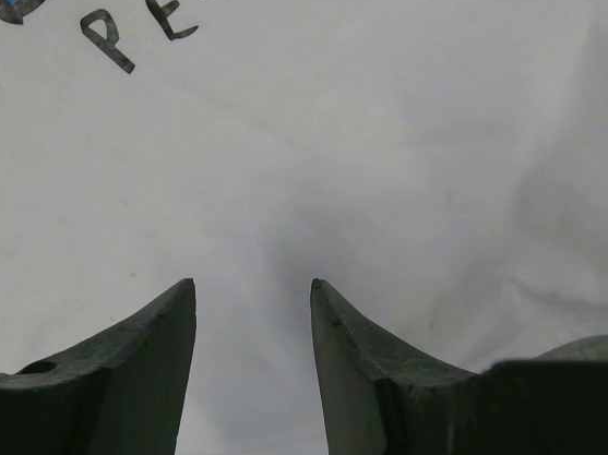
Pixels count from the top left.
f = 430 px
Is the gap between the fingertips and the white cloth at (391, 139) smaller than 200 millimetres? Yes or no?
yes
